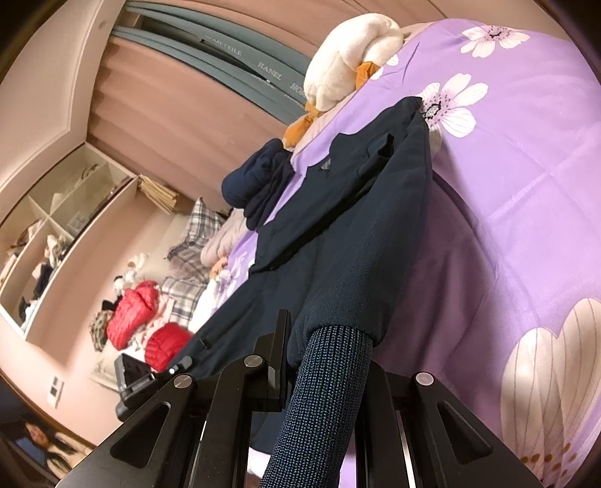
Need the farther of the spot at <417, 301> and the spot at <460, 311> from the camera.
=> the spot at <417, 301>
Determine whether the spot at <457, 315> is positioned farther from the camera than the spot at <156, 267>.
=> no
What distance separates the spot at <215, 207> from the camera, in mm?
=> roughly 1821 millimetres
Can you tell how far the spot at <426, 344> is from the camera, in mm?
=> roughly 146 millimetres
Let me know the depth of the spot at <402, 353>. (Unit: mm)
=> roughly 153 millimetres
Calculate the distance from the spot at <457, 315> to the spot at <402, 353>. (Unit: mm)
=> roughly 51 millimetres
